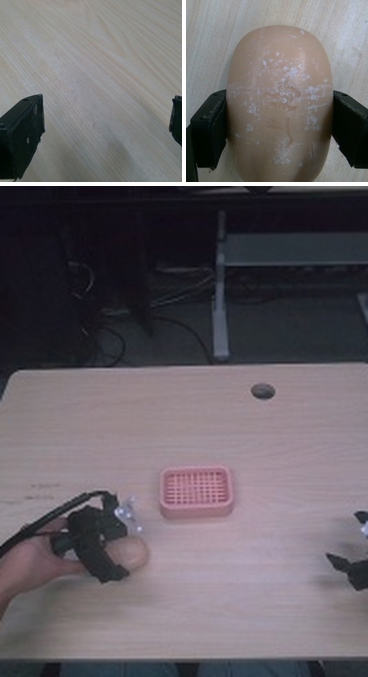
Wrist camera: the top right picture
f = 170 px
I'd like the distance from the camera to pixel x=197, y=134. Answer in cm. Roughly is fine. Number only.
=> 6
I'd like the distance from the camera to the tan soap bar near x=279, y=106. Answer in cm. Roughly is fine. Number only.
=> 7
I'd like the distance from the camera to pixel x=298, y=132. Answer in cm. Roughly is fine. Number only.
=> 7
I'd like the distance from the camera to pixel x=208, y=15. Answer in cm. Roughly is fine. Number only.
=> 10
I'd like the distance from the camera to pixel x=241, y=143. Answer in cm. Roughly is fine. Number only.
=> 7
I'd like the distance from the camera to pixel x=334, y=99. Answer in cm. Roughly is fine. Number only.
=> 9
